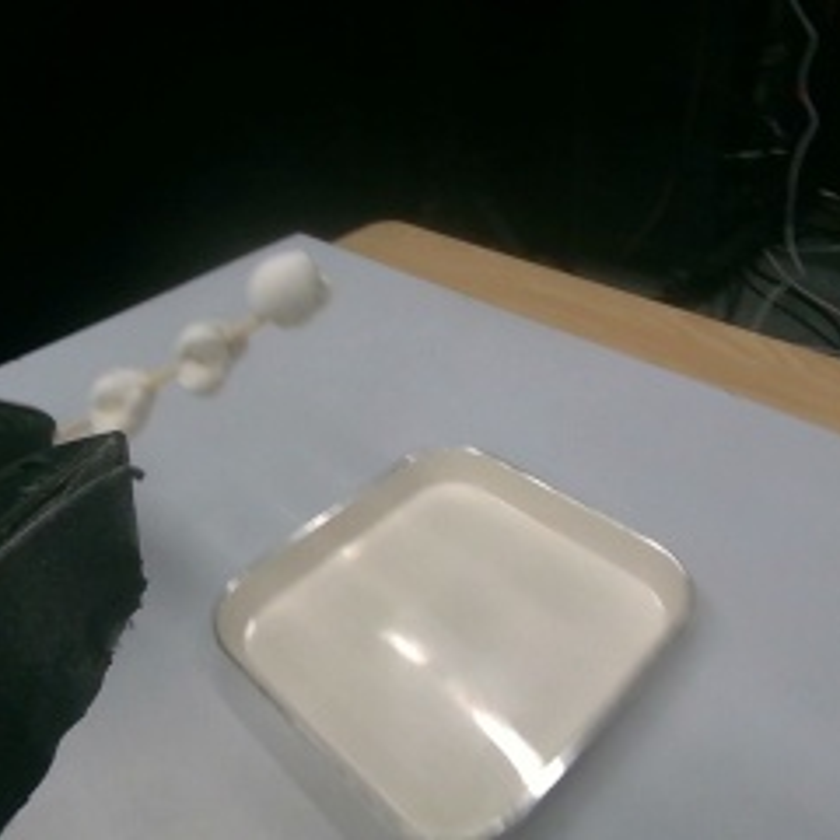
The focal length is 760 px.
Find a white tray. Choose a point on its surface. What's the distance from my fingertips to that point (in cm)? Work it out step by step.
Where the fingertips would meet: at (489, 463), depth ≈ 11.2 cm
White tray: at (449, 628), depth ≈ 30.7 cm
Forward = object depth - fingertip depth = 30.7 - 11.2 = 19.5 cm
Right of the fingertips ≈ -0.1 cm
Down from the fingertips ≈ 7.8 cm
Total distance = √(forward² + right² + down²) = √(19.5² + (-0.1)² + 7.8²) = 21.0 cm
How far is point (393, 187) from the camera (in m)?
1.42
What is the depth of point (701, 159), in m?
1.48
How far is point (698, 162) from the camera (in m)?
1.48
